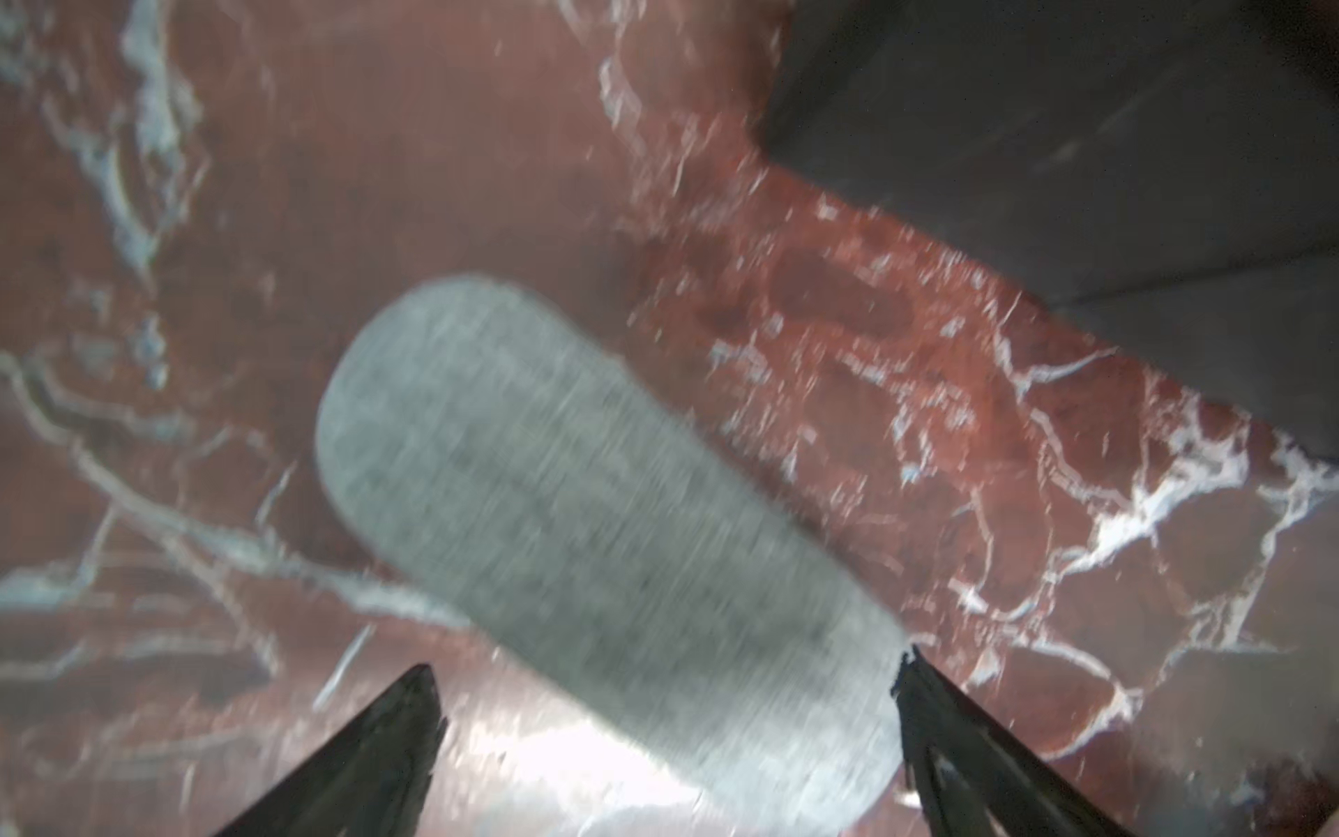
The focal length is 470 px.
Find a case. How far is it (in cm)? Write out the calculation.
Position in the image: (595, 535)
Opposite edges: (351, 344), (898, 766)
Size in pixels = √((898 - 351)² + (766 - 344)²) = 691 px
Physical size ≈ 20.4 cm
Distance = focal length × physical size / size in pixels = 470 × 20.4 / 691 = 13.9 cm
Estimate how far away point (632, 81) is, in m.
0.134
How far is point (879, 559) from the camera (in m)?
0.158
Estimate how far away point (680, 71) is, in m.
0.138
